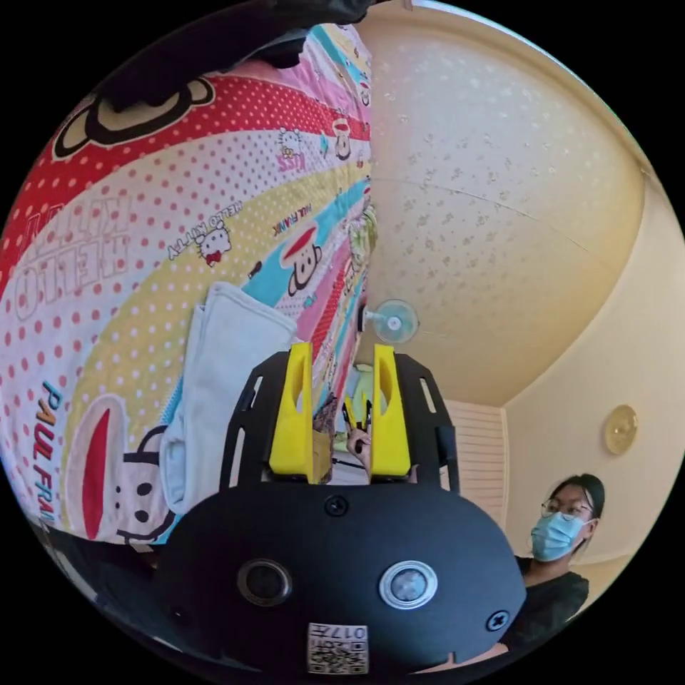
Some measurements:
Operator: Need the camera-distance difference: pixel x=501, y=201 minus pixel x=278, y=473.
1: 0.483 m
2: 0.680 m
Robot: 2: 0.680 m
